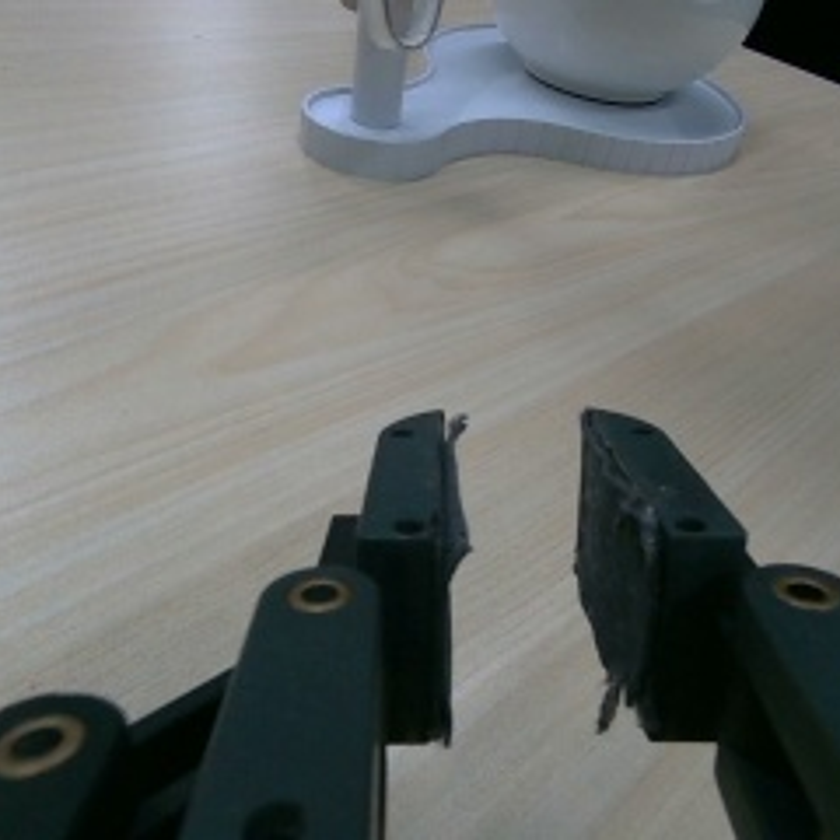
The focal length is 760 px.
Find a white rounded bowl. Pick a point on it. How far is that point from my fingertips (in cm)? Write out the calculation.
Where the fingertips would meet: at (519, 470), depth ≈ 11.4 cm
White rounded bowl: at (624, 40), depth ≈ 32.6 cm
Ahead = object depth − fingertip depth = 32.6 − 11.4 = 21.2 cm
Right of the fingertips ≈ 6.4 cm
Down from the fingertips ≈ -17.2 cm
Distance = √(ahead² + right² + down²) = √(21.2² + 6.4² + (-17.2)²) = 28.0 cm
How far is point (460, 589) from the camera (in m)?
0.16
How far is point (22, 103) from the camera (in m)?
0.29
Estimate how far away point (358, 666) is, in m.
0.06
